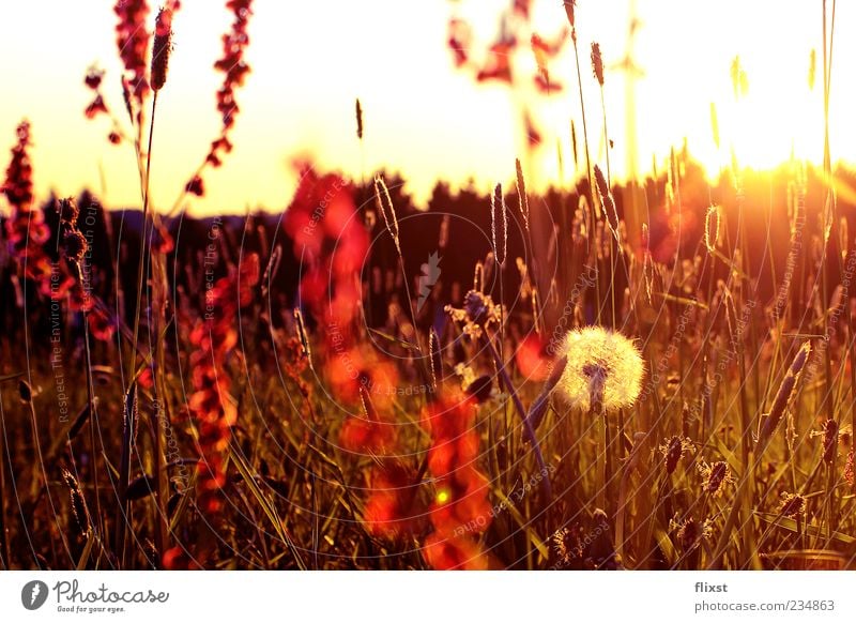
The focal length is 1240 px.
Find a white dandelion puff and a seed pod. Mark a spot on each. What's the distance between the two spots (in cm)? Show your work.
White dandelion puff: at (600, 369), depth ≈ 58.8 cm
Seed pod: at (162, 48), depth ≈ 58.8 cm
Difference across the image ≈ 25.7 cm
Depth difference = 58.8 - 58.8 = 0.0 cm
Straight-line distance = sqrt(difference across the image^2 + depth difference^2) = sqrt(25.7^2 + 0.0^2) = 25.7 cm
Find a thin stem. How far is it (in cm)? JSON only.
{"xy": [142, 241], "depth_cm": 58.4}
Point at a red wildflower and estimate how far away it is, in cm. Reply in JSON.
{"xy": [216, 380], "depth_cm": 59.6}
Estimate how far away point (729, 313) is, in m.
0.599
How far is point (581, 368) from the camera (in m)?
0.590
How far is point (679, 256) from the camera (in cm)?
61.7
